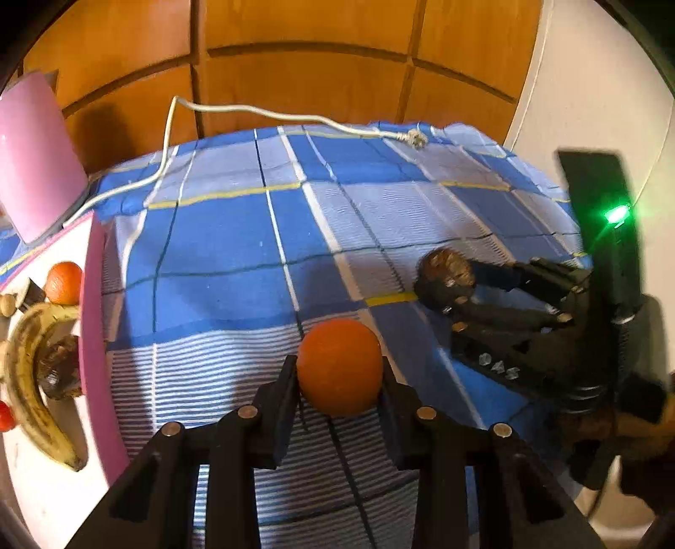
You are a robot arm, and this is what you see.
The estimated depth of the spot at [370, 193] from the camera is 257 mm.
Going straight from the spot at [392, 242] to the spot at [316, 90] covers 357 mm.
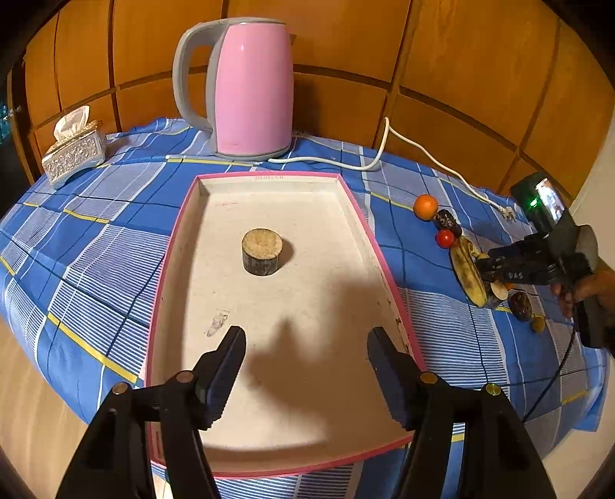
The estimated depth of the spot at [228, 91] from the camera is 254 mm.
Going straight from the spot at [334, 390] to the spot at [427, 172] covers 478 mm.
